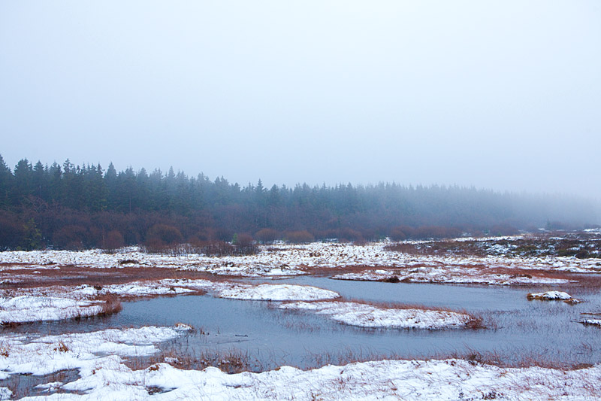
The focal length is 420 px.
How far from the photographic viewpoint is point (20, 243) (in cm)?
7694

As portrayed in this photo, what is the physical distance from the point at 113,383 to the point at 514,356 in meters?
13.6

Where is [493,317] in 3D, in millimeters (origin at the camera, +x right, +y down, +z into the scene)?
(10681, 6496, 23016)

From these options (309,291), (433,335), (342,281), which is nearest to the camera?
(433,335)

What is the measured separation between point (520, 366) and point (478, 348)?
320 cm

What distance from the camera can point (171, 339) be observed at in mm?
17875

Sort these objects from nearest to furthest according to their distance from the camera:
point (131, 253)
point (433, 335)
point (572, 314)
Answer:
point (433, 335) < point (572, 314) < point (131, 253)

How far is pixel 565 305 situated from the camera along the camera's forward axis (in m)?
26.4

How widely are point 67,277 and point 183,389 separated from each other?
1389 inches

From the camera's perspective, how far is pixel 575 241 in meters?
66.5

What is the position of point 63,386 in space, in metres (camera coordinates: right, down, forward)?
(-6.41, 5.02, 11.23)

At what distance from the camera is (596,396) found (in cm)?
1003

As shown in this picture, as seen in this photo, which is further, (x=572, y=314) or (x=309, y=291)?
(x=309, y=291)

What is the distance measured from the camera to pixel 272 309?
25.8 meters

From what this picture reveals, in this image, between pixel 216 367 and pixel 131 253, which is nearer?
pixel 216 367

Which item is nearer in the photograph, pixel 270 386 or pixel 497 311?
pixel 270 386

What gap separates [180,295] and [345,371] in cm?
2156

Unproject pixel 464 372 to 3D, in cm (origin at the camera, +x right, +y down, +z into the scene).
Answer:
(483, 507, 1223)

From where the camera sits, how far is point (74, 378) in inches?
473

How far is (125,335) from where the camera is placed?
17.8 metres

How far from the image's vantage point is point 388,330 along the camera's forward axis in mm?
20453

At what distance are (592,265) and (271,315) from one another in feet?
143

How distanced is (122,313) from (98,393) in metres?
14.6
